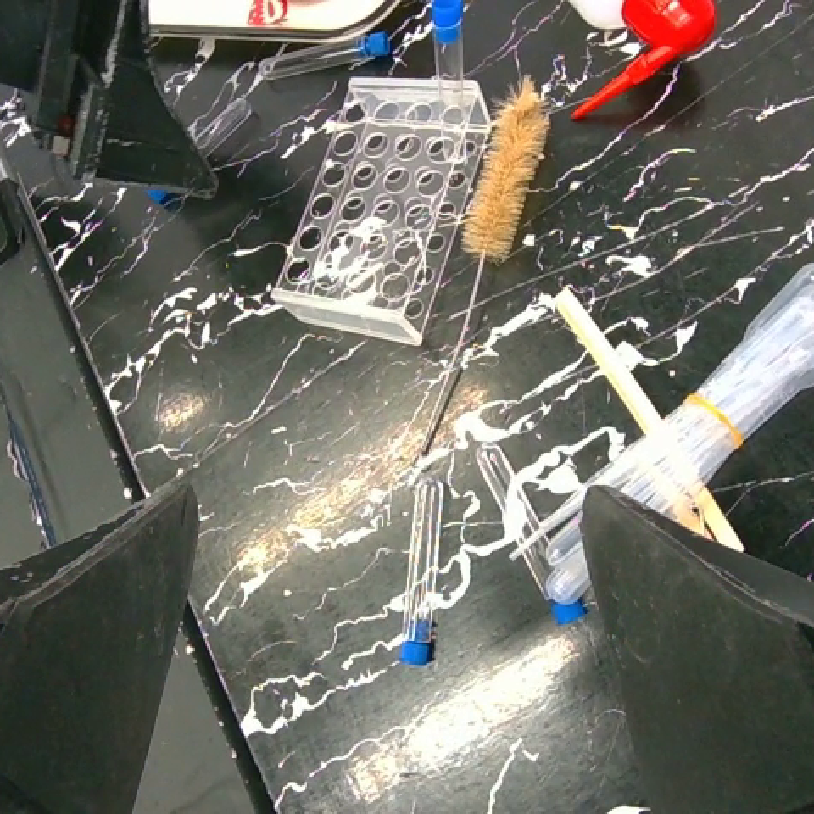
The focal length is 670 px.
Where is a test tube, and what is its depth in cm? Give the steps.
Location: (416, 652)
Edges: (416, 665), (428, 478)
Span in pixels = sqrt((428 - 416)^2 + (665 - 478)^2) = 187 px
Real span: about 8.6 cm
Depth = focal length * real span / span in pixels = 670 * 8.6 / 187 = 30.8 cm
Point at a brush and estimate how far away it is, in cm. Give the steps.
Location: (521, 126)
Edges: (425, 454), (533, 87)
Span in pixels = sqrt((533 - 425)^2 + (454 - 87)^2) = 383 px
Real span: about 19.4 cm
Depth = focal length * real span / span in pixels = 670 * 19.4 / 383 = 33.9 cm
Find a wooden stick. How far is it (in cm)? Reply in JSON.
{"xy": [594, 340], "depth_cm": 30.5}
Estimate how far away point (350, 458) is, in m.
0.343
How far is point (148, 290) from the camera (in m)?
0.422
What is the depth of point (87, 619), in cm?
9.5
